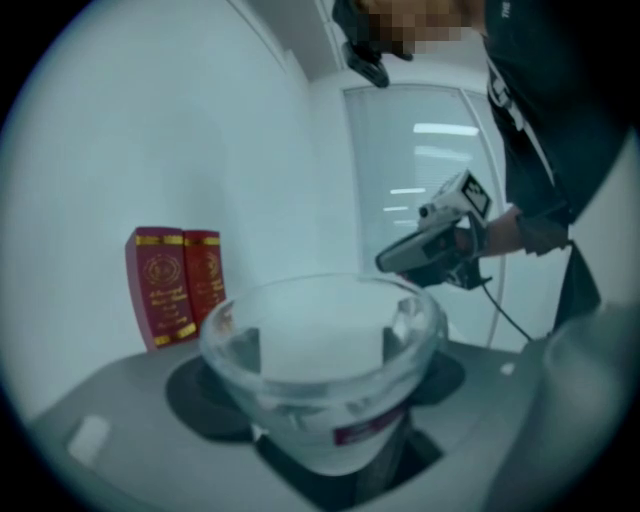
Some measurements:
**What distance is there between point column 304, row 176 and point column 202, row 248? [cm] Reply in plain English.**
The distance from point column 304, row 176 to point column 202, row 248 is 80.4 centimeters.

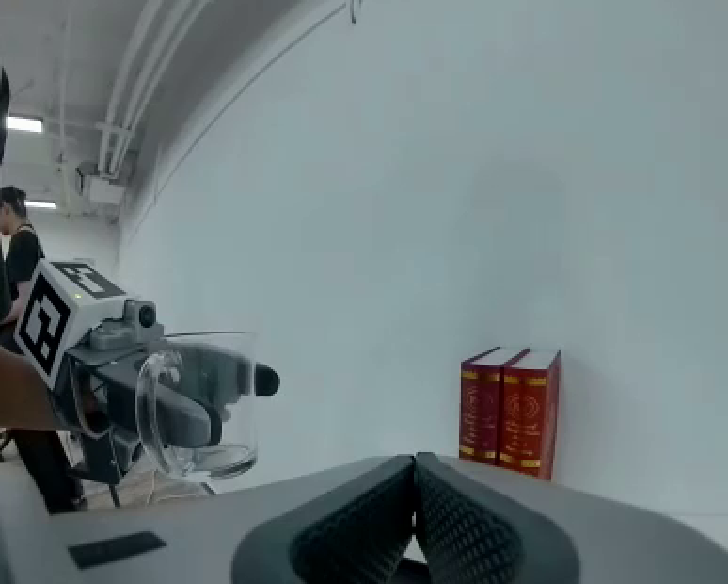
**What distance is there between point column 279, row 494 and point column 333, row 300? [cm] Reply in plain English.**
The distance from point column 279, row 494 to point column 333, row 300 is 62.9 centimeters.

